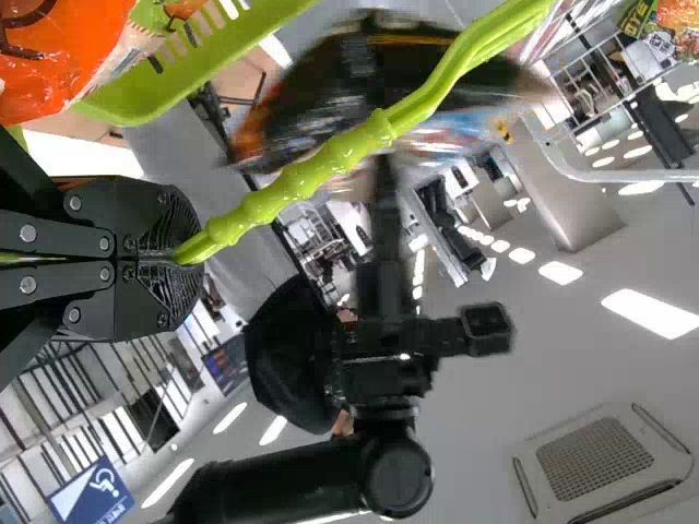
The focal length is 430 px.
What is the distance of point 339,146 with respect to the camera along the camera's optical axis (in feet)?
0.59

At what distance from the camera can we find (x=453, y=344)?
368mm

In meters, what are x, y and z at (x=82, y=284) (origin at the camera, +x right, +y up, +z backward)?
(-0.085, -0.009, -0.136)

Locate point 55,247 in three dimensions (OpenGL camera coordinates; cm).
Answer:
(-8.8, 0.3, -12.7)

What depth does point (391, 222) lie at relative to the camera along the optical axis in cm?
34.1

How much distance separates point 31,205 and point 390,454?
36.8cm

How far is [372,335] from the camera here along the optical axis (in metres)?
0.37

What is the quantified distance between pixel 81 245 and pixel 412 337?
0.938 ft

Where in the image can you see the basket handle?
(317, 164)

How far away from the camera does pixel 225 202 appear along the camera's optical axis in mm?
1603

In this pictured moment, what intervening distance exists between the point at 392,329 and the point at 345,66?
0.21 m

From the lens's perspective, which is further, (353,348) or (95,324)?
(353,348)

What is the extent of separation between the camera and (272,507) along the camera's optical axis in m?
0.40

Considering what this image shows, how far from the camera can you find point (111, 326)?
149 millimetres

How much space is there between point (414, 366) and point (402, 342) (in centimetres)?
2.6

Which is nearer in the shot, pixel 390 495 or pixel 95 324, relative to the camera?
pixel 95 324

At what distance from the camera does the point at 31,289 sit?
0.12m
